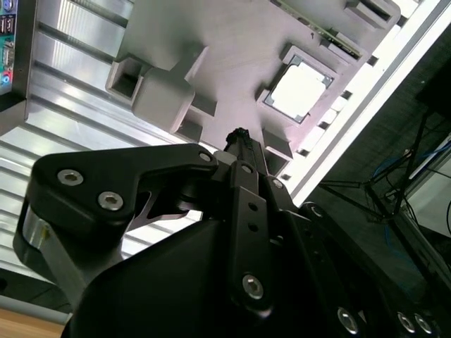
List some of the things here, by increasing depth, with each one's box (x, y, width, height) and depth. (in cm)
black metal stand: [14, 130, 426, 208]; 7.3 cm
green RAM module: [270, 0, 92, 60]; 24.5 cm
black metal stand: [319, 111, 132, 190]; 99.5 cm

